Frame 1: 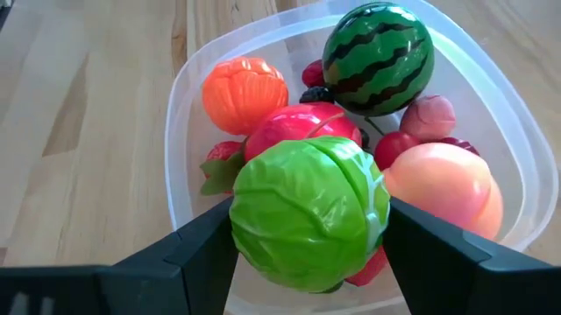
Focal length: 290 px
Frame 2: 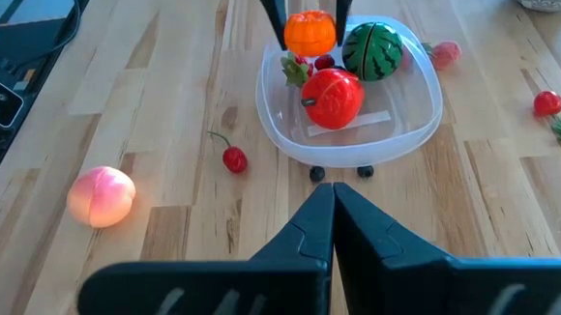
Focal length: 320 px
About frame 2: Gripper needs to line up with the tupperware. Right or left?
right
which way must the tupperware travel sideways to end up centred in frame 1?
right
